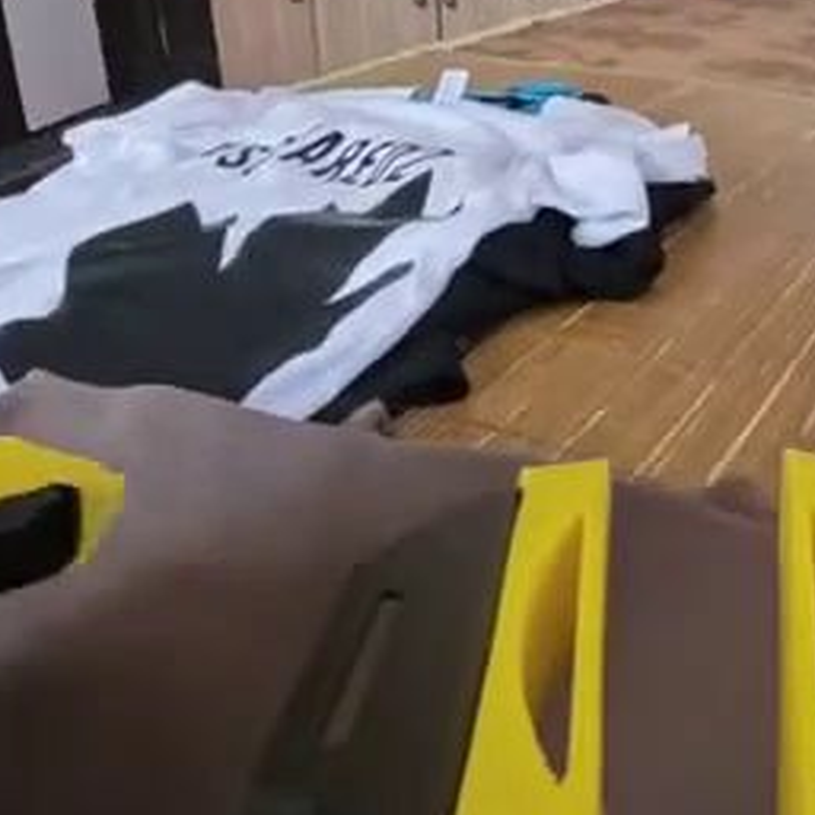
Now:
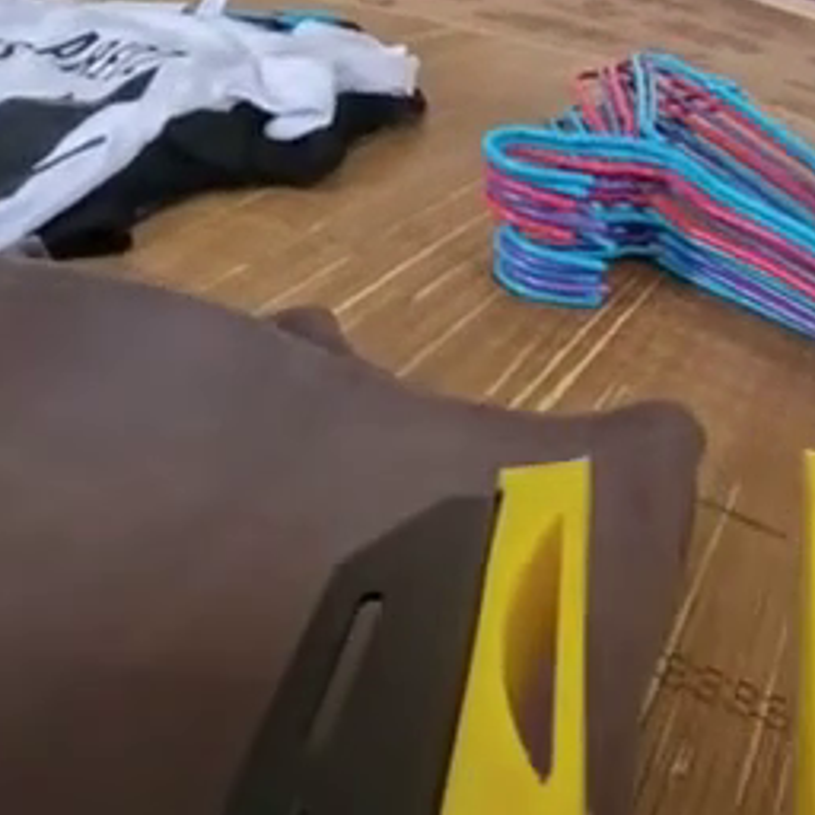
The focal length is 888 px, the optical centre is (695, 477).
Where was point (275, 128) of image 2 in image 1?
[582, 235]
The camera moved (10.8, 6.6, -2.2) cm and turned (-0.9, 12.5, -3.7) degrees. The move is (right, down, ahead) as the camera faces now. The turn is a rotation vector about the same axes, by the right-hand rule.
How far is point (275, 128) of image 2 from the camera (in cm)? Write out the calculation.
Same point in image 1: (582, 235)
Lens distortion: too large to triangulate
Depth by eye: about 53.0 cm
